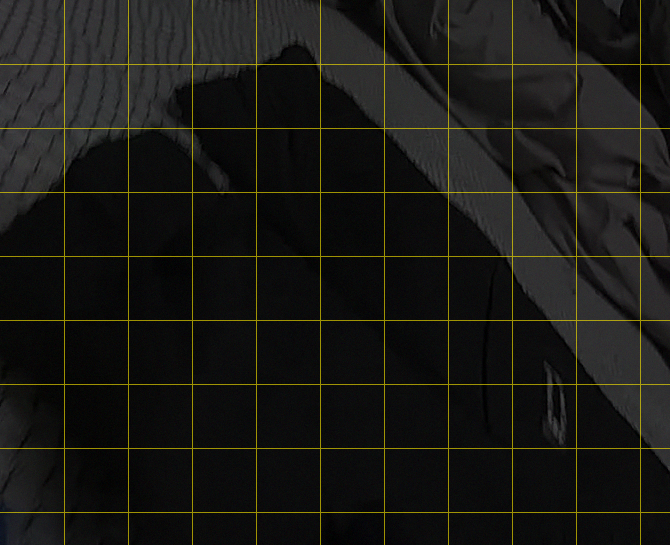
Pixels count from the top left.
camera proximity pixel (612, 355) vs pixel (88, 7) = pixel (88, 7)
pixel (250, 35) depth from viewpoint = 484 mm
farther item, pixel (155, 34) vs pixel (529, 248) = pixel (529, 248)
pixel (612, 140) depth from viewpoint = 688 mm
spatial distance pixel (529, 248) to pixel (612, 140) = 214 mm
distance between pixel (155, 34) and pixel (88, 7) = 45 mm
